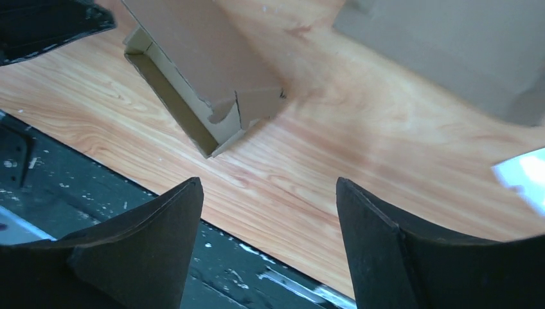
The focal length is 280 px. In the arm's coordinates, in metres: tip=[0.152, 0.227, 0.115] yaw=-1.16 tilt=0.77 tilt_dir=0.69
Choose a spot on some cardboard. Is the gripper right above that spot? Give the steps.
Cardboard: pixel (468, 42)
Spot straight below the gripper: (295, 156)
Gap right in the image ≈ 0.131 m
Gap up in the image ≈ 0.089 m
Image right, in the arm's axes = (cos(yaw), sin(yaw)) = (cos(-1.16), sin(-1.16)) = (0.399, -0.917)
Image up, in the arm's axes = (-sin(yaw), cos(yaw)) = (0.917, 0.399)
Move = gap right × image right + gap up × image up = 0.131 × (0.399, -0.917) + 0.089 × (0.917, 0.399) = (0.134, -0.085) m
Target = tip + move = (0.152, 0.227) + (0.134, -0.085) = (0.286, 0.142) m
Distance to move = √(0.134² + (-0.085)²) = 0.159 m
Lined up (within 0.02 m)? 0.159 ≥ 0.02, so no
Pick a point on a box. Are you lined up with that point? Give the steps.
Box: pixel (214, 84)
Spot straight below the gripper: (295, 156)
Gap right in the image ≈ -0.041 m
Gap up in the image ≈ 0.058 m
Image right, in the arm's axes = (cos(yaw), sin(yaw)) = (cos(-1.16), sin(-1.16)) = (0.399, -0.917)
Image up, in the arm's axes = (-sin(yaw), cos(yaw)) = (0.917, 0.399)
Move = gap right × image right + gap up × image up = -0.041 × (0.399, -0.917) + 0.058 × (0.917, 0.399) = (0.037, 0.061) m
Target = tip + move = (0.152, 0.227) + (0.037, 0.061) = (0.189, 0.288) m
Distance to move = √(0.037² + 0.061²) = 0.071 m
Lined up (within 0.02 m)? 0.071 ≥ 0.02, so no
